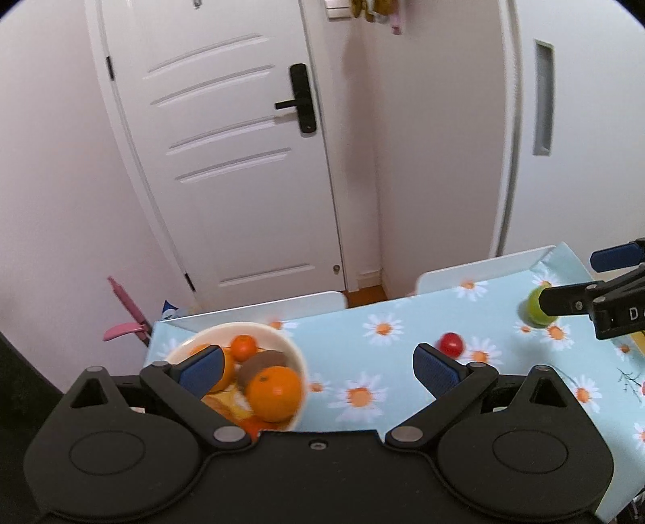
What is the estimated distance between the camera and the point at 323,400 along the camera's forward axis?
1.063ft

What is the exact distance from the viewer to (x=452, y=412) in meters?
0.067

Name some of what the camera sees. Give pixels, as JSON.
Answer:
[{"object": "green fruit", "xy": [538, 308]}]

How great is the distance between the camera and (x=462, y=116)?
0.454 metres

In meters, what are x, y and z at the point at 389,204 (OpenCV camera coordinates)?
(0.275, -0.289, 1.126)

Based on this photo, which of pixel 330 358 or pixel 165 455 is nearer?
pixel 165 455

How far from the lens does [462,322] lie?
375mm

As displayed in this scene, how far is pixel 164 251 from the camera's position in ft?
4.279

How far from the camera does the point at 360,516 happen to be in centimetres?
3.9

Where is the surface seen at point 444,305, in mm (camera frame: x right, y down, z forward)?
(179, 37, 402)

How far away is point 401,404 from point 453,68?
562mm

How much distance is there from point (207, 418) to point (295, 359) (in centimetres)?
27.7

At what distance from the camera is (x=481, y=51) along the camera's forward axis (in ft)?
1.039

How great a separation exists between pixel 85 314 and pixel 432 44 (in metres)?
1.152

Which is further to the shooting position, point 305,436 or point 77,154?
point 77,154

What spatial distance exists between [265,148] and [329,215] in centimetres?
40.7

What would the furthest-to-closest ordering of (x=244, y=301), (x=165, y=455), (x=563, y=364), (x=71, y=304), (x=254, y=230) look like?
(x=244, y=301), (x=254, y=230), (x=71, y=304), (x=563, y=364), (x=165, y=455)

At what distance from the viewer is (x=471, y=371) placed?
92 mm
